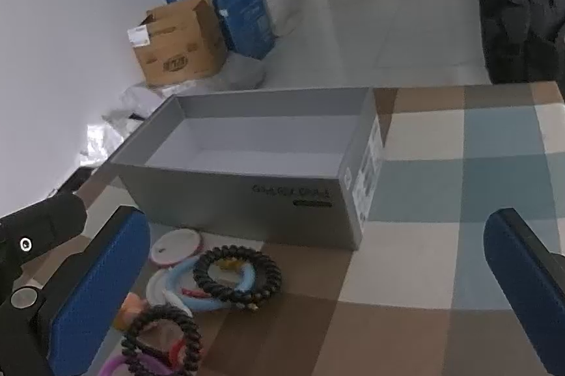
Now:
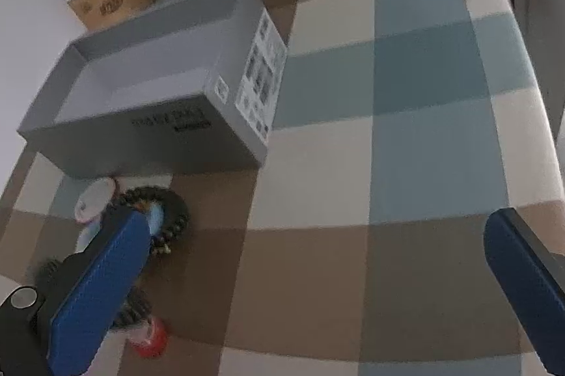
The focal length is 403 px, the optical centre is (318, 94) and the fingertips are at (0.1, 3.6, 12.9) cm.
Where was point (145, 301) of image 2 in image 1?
[220, 349]
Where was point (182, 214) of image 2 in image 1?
[276, 278]
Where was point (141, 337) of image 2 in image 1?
out of view
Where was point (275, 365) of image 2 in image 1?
out of view
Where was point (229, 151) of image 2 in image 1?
[332, 232]
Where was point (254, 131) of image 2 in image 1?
[358, 219]
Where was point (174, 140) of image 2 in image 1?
[284, 211]
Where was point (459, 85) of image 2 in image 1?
[532, 207]
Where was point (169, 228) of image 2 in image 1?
[260, 289]
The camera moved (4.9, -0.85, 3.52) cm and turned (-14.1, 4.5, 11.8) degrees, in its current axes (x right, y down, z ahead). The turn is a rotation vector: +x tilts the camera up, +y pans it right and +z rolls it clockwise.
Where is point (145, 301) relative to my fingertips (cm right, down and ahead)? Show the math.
In image 1: (220, 349)
Lens distortion: too large to triangulate
Depth: about 17.2 cm
Right of the camera: about -8.8 cm
Down from the camera: about 10.6 cm
Offset = (right, down, depth) - fingertips = (-8.8, 10.6, 17.2) - (0.1, 3.6, 12.9) = (-8.9, 7.0, 4.3) cm
Would closing now pinch that exact spot? no
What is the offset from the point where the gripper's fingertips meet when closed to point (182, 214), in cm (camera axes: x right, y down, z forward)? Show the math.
In image 1: (276, 278)
Lens distortion: too large to triangulate
Depth: about 20.6 cm
Right of the camera: about -7.5 cm
Down from the camera: about 6.6 cm
Offset = (right, down, depth) - fingertips = (-7.5, 6.6, 20.6) - (0.1, 3.6, 12.9) = (-7.6, 3.0, 7.7) cm
Would closing now pinch that exact spot? no
